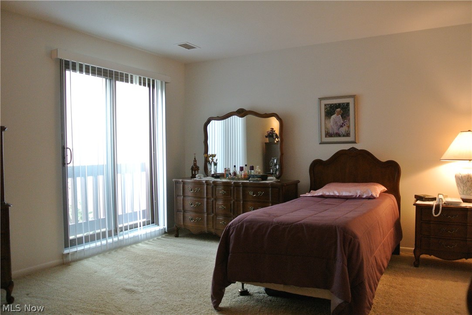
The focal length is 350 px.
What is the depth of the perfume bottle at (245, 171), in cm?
457.6
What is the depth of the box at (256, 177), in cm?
440.1
